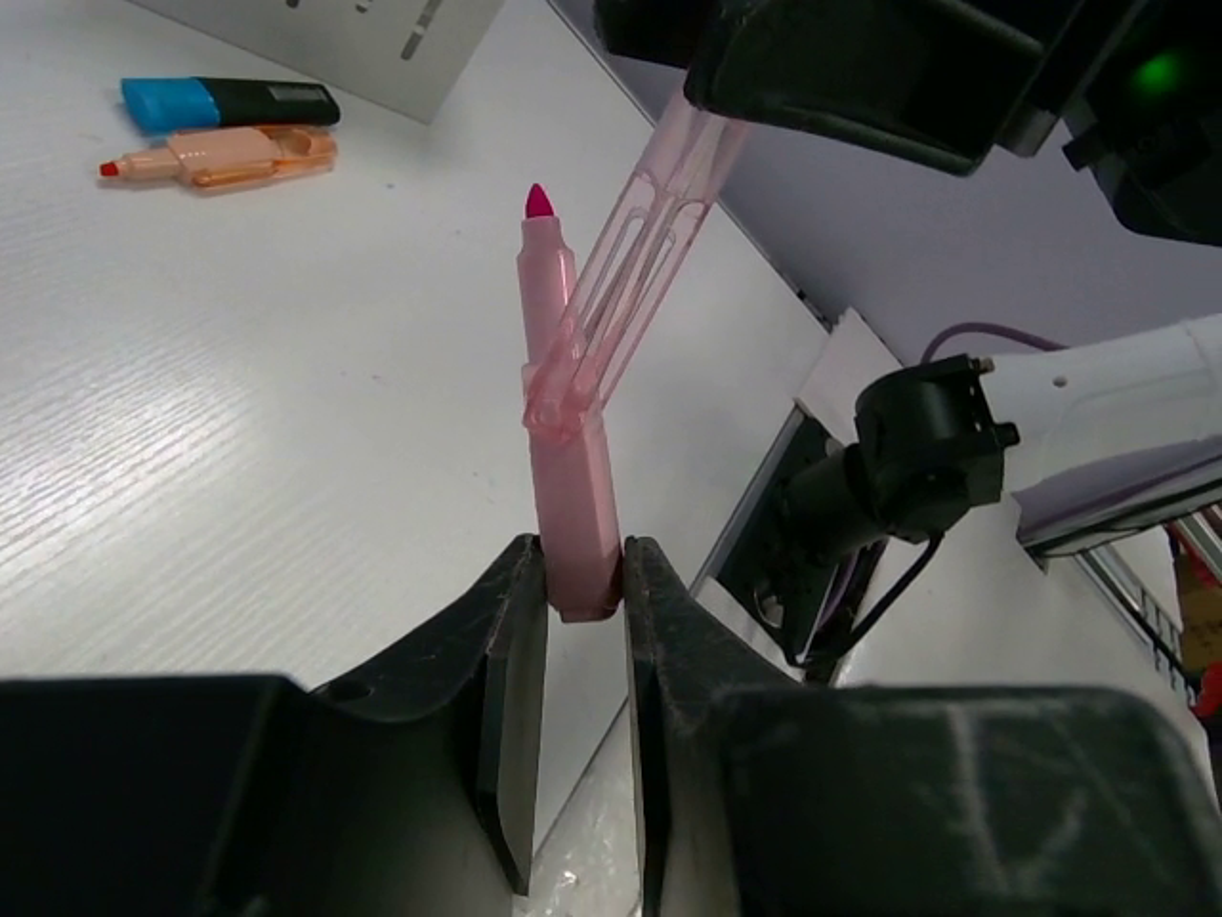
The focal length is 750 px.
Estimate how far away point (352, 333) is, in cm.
35.9
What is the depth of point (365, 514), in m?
0.323
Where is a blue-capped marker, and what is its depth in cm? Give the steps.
Location: (180, 104)
Endpoints: (129, 107), (335, 101)
Apparent size = sqrt((335 - 129)^2 + (107 - 101)^2) = 206 px
Actual size ≈ 10.1 cm
Depth = focal length * actual size / apparent size = 750 * 10.1 / 206 = 36.8 cm
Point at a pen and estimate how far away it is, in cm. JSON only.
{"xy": [575, 495], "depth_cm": 13.4}
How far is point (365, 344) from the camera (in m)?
0.361
